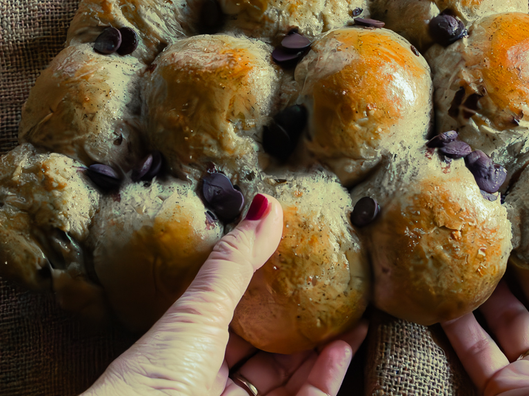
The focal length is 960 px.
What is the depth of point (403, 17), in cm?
40.3
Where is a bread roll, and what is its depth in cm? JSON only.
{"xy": [307, 271], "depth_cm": 36.4}
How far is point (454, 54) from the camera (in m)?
0.387
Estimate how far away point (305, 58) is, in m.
0.383
